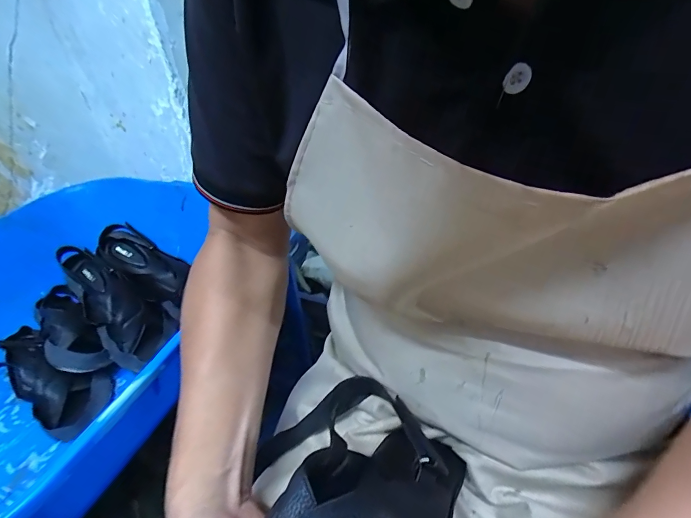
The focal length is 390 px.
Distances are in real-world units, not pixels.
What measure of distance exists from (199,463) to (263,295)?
0.137m

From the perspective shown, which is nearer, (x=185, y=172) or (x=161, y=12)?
(x=161, y=12)

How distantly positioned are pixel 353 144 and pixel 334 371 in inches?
9.81

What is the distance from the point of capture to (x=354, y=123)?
0.576 feet

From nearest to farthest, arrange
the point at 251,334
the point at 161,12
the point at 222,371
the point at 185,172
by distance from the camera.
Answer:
the point at 222,371, the point at 251,334, the point at 161,12, the point at 185,172

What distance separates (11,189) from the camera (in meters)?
0.689

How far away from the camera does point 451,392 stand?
0.898ft

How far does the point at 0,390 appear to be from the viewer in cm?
56.7

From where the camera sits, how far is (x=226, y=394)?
286 millimetres

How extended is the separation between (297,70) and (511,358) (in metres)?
0.220

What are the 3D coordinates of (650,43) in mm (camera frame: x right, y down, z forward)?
(117, -83, 148)

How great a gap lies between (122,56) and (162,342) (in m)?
0.524

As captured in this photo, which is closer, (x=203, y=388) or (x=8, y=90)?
(x=203, y=388)

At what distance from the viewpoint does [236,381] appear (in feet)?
0.968

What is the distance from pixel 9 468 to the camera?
18.89 inches

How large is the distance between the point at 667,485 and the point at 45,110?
39.04 inches

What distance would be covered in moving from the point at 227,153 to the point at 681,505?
345mm

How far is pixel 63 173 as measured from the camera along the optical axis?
757mm

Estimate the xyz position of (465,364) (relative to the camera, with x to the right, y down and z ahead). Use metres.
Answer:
(0.082, 0.072, 0.263)

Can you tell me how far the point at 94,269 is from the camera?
0.619 metres

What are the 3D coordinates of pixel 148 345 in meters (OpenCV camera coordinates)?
(-0.294, 0.129, 0.577)

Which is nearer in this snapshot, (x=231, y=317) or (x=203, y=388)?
(x=203, y=388)

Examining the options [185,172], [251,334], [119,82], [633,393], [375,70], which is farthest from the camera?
[185,172]
